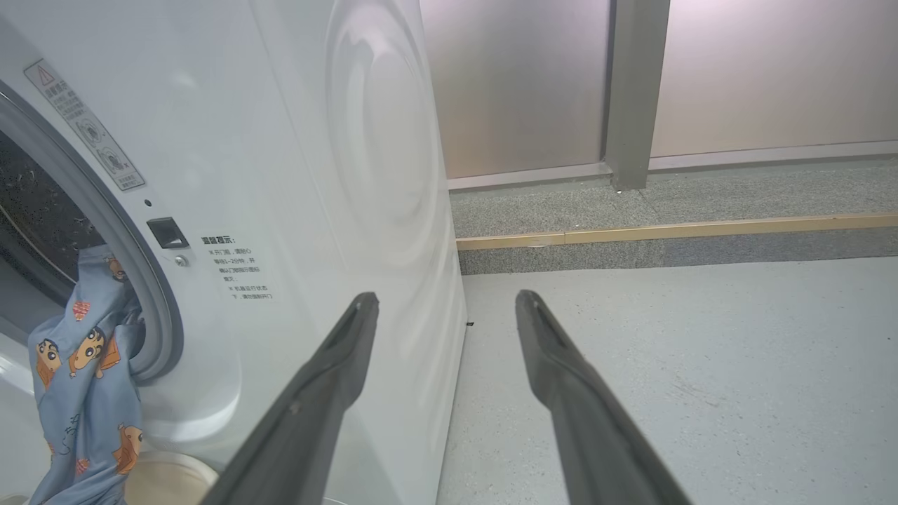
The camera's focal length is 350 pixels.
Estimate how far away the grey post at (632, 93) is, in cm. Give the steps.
Physical span ≈ 12.3 cm
Endpoints: (608, 92), (657, 95)
Apparent span = sqrt((657 - 608)^2 + (95 - 92)^2) = 49 px
Distance = focal length * physical span / apparent span = 350 * 12.3 / 49 = 87.9 cm
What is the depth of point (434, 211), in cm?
52.9
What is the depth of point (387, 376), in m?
0.332
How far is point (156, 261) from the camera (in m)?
0.249
